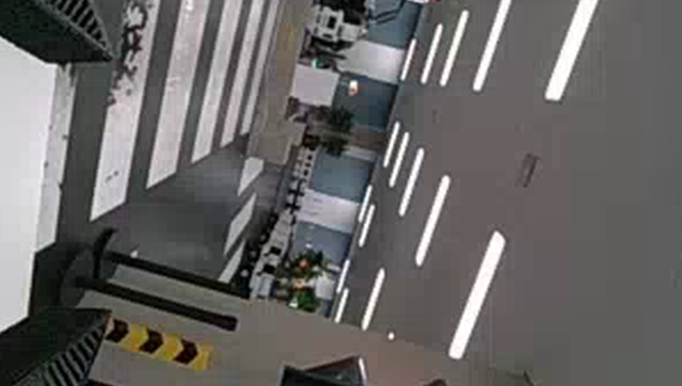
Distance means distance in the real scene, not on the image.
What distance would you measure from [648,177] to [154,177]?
2.90m

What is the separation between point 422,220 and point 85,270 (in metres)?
5.57

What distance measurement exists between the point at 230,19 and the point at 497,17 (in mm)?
3717

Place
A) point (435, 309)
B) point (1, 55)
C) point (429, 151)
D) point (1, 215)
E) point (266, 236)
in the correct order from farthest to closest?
point (266, 236), point (429, 151), point (435, 309), point (1, 215), point (1, 55)

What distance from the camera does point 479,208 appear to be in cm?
512.1

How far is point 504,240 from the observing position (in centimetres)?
425.1

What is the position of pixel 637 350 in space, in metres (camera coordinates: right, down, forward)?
(1.335, 0.718, 2.415)

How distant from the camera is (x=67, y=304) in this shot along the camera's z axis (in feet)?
7.85

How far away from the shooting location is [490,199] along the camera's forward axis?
4852 millimetres

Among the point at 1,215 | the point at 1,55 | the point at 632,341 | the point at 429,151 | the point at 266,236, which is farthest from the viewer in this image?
the point at 266,236

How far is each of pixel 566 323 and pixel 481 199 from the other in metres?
2.16

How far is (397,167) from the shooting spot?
11.08 metres

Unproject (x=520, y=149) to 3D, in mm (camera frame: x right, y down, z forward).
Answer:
(1538, -380, 4486)

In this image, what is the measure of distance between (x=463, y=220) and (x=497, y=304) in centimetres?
158.1

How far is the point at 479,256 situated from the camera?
4744mm

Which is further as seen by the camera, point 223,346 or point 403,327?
point 403,327

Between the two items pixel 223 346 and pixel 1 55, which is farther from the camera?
pixel 223 346

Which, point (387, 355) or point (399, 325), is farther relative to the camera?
point (399, 325)

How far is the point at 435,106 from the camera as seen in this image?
8.84 meters

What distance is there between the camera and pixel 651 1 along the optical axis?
311.2cm

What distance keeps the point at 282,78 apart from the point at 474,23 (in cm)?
297.4

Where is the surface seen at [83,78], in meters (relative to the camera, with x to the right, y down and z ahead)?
(-1.123, -0.501, 2.043)

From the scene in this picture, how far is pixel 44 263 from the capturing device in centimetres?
213.2
